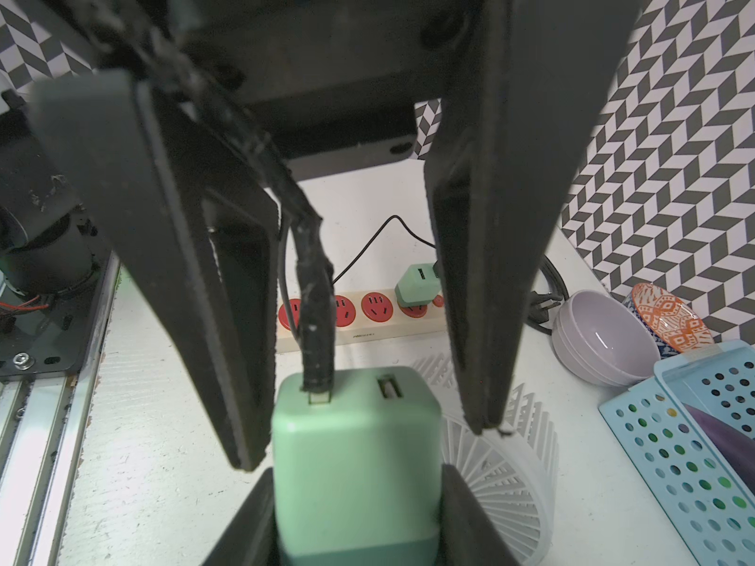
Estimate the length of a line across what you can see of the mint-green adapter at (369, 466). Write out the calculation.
True size ≈ 3.6 cm
Endpoints: (274, 466), (440, 466)
Apparent size = 440 - 274 = 166 px
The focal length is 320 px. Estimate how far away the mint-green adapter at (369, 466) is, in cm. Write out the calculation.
Distance = focal length · true size / apparent size = 320 · 3.6 / 166 = 6.9 cm
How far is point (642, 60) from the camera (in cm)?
51.4
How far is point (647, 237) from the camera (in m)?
0.496
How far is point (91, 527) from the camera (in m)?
0.220
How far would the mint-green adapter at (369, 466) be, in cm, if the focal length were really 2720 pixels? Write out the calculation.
Distance = focal length · true size / apparent size = 2720 · 3.6 / 166 = 59.0 cm
